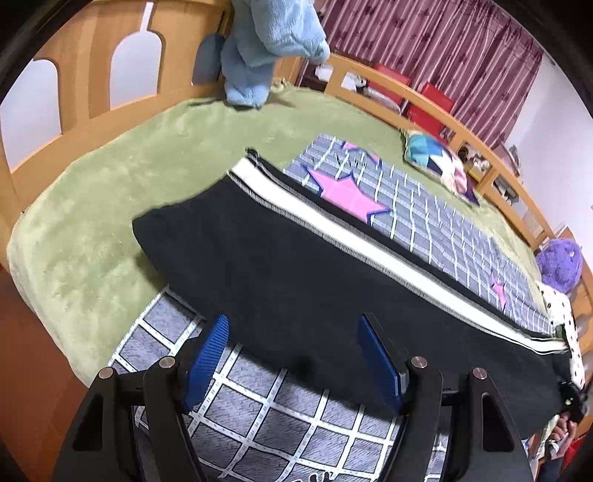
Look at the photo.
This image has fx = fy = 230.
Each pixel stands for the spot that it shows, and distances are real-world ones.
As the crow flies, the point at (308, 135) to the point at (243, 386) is fifty-six centimetres.
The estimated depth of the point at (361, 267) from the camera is twenty-six centimetres.
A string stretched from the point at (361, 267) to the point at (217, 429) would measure twenty-three centimetres.
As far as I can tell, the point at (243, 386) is sixteen centimetres from the camera.
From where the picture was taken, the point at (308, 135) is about fifty-two centimetres away.
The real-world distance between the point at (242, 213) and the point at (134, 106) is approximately thirty-nine centimetres.
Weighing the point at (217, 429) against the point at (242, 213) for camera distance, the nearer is the point at (217, 429).
